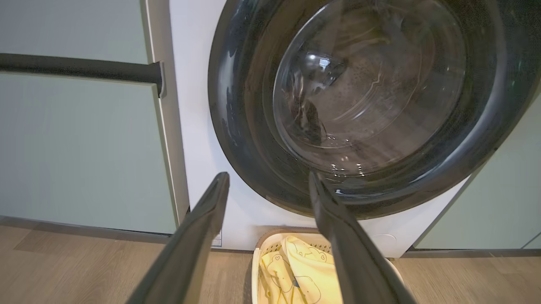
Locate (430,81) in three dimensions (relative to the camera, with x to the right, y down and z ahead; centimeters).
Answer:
(25.9, -11.5, 32.7)

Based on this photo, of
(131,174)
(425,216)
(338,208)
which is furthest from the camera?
(425,216)

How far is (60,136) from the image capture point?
0.359 metres

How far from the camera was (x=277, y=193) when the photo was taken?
1.306 ft

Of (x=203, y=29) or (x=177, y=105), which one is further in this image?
(x=177, y=105)

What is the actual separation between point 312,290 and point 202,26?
0.501m

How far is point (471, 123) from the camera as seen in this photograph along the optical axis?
31.8cm

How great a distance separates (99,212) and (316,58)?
582 mm

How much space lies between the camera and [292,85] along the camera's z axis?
0.332m

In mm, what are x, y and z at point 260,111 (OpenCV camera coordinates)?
(-15, -64, 333)

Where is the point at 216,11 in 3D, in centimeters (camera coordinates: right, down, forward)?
(-7.1, -18.5, 26.4)

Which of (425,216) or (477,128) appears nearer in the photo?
(477,128)

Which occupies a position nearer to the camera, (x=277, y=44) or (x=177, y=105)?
(x=277, y=44)

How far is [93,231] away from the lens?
59.8 cm

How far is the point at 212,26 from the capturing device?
10.79 inches

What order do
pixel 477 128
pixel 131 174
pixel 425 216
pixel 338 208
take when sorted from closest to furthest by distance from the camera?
pixel 338 208 < pixel 477 128 < pixel 131 174 < pixel 425 216

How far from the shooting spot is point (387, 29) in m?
0.288

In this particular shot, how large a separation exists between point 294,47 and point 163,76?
20.6 centimetres

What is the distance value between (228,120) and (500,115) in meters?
0.417

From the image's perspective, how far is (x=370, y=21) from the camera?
0.281 meters

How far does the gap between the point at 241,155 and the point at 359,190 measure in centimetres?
23.5

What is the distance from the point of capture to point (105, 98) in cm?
32.3

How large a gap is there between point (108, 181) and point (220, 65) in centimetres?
35.7
